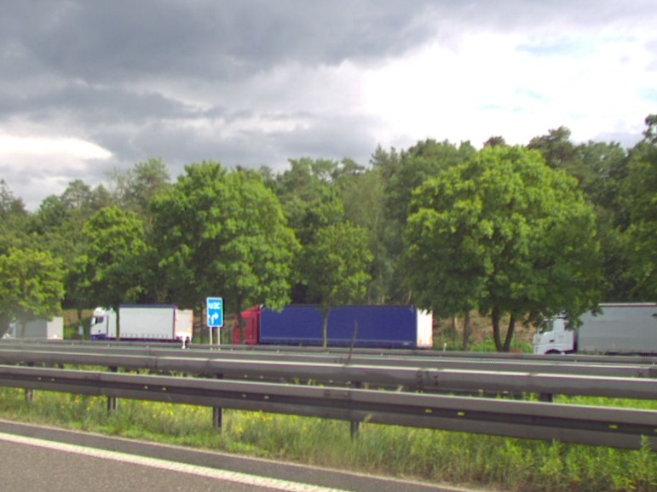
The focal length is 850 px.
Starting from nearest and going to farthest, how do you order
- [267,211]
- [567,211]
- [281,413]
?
[281,413] < [567,211] < [267,211]

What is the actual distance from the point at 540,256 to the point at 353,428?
98.8 feet

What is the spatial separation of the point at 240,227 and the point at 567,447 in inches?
1620

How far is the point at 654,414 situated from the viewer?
7448mm

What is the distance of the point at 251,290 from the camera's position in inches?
1895

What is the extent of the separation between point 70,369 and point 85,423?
9.83 ft

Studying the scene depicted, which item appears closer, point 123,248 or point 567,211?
point 567,211

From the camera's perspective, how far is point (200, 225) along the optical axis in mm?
48541

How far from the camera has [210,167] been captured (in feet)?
161

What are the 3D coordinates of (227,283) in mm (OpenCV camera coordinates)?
(-6023, 2103, 49601)

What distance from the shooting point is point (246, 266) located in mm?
47205

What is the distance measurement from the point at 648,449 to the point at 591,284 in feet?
118

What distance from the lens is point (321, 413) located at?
8464 millimetres

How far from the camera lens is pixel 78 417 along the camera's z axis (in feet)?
35.6

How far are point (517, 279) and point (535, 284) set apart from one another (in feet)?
2.56

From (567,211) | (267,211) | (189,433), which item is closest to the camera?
(189,433)

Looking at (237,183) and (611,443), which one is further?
(237,183)

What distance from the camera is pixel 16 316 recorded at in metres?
65.0

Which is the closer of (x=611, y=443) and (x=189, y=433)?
(x=611, y=443)

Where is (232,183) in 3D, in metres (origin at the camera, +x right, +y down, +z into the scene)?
(-5.82, -3.63, 50.92)

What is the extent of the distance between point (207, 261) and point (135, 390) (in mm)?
42386

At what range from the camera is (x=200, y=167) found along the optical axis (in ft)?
162

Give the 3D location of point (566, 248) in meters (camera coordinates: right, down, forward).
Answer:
(10.60, 0.15, 39.58)
